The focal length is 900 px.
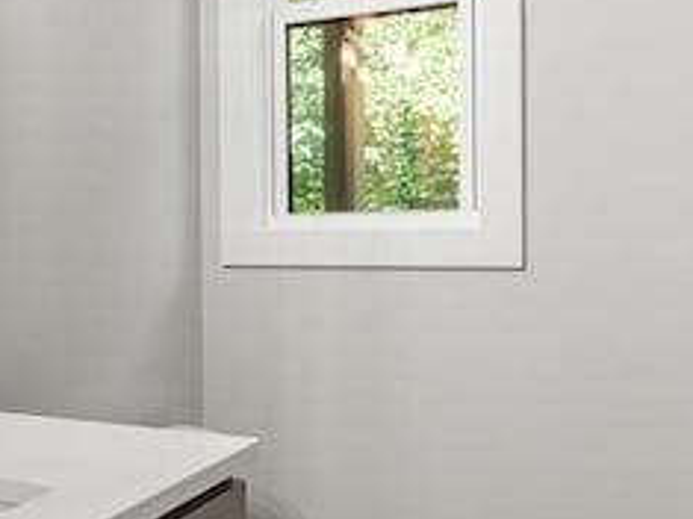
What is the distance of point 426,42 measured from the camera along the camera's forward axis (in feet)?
7.15

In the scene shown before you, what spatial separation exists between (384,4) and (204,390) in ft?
3.46

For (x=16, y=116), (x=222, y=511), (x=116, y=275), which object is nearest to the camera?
(x=222, y=511)

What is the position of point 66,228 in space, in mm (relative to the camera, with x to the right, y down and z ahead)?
(-567, -62, 1755)

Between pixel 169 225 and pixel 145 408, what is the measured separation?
0.44 meters

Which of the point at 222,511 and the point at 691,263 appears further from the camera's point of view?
the point at 691,263

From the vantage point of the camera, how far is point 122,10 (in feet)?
6.36

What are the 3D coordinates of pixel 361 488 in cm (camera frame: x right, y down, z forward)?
(2, 54, 219)

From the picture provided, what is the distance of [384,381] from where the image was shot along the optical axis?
7.09 feet

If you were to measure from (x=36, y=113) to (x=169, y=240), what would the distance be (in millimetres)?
551

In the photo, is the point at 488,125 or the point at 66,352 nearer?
the point at 66,352

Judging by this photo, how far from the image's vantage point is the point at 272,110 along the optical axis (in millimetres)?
2263

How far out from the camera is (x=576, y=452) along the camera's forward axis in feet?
6.67

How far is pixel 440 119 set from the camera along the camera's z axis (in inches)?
85.2

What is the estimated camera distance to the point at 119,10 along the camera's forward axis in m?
1.93

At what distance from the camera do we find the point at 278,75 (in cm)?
227

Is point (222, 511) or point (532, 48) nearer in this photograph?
point (222, 511)

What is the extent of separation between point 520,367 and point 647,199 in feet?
1.44

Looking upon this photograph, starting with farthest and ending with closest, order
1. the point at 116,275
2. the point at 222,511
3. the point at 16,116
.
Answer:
the point at 116,275
the point at 16,116
the point at 222,511

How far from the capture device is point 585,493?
2.03 m

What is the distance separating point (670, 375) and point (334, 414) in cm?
73

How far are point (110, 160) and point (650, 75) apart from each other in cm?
113

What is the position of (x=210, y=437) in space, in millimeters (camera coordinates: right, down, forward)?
(-199, 256, 1283)
